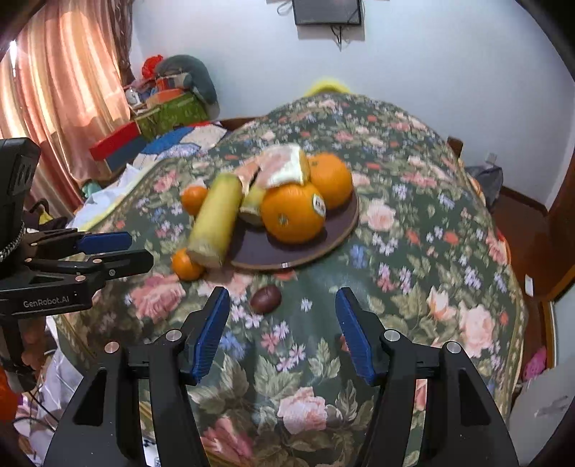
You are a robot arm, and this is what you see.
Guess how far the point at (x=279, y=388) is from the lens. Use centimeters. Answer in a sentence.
The distance between the lens and the point at (x=279, y=388) is 13.0 centimeters.
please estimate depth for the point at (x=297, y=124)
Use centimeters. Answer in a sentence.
Measured from the camera, the point at (x=297, y=124) is 47.2 centimeters away.
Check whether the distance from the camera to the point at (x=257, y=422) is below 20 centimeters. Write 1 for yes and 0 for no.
1
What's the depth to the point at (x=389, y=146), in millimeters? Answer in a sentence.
From the viewpoint of this photo, the point at (x=389, y=146) is 393 millimeters away.
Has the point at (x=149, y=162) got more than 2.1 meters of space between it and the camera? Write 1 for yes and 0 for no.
0
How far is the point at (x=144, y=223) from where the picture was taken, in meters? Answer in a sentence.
The distance from the camera to the point at (x=144, y=223) is 0.269 meters.
